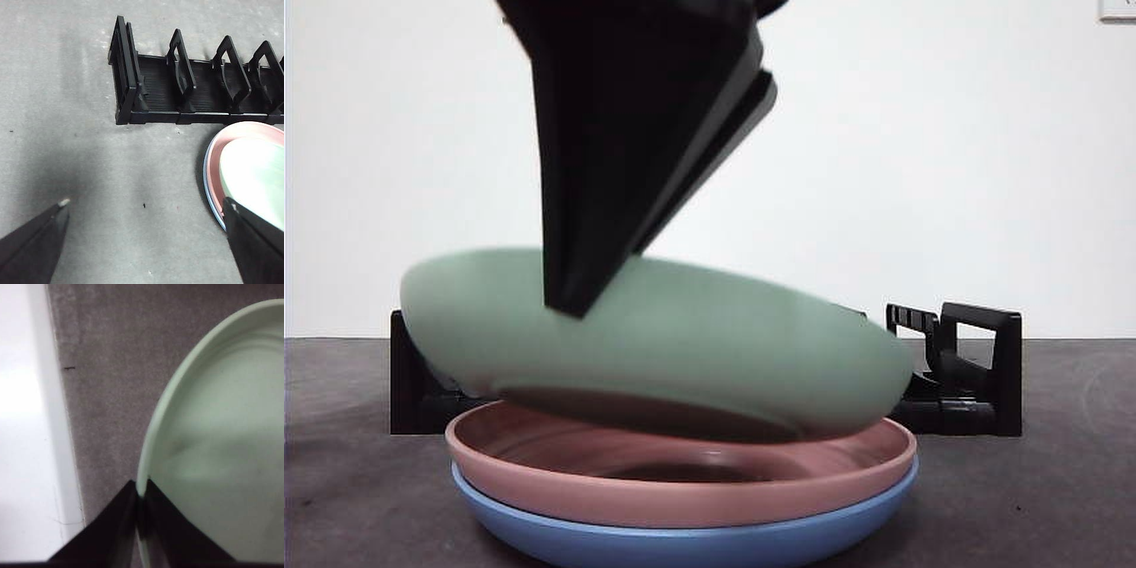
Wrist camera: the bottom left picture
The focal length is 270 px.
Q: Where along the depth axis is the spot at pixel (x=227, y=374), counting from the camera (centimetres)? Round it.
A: 13 centimetres
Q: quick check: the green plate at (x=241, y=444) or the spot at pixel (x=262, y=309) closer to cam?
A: the spot at pixel (x=262, y=309)
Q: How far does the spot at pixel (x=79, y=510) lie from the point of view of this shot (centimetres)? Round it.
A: 22 centimetres
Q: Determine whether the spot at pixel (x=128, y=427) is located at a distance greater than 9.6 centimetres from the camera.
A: yes
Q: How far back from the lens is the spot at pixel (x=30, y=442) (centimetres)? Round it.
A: 21 centimetres
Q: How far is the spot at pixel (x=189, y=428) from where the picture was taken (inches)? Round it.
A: 5 inches
